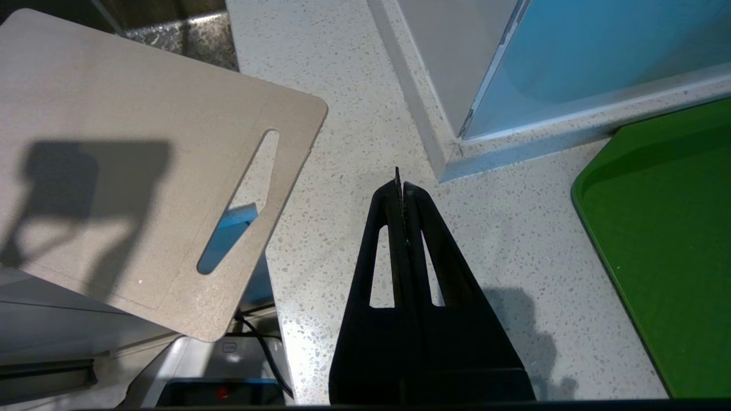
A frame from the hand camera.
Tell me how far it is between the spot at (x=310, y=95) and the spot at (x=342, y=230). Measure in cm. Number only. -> 15.4
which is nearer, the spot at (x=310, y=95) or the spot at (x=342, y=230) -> spot at (x=342, y=230)
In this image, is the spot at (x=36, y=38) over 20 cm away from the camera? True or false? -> True.
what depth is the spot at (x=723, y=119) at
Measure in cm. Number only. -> 39.5
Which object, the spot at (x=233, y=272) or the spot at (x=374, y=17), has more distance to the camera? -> spot at (x=374, y=17)
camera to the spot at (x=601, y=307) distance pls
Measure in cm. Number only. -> 32.4
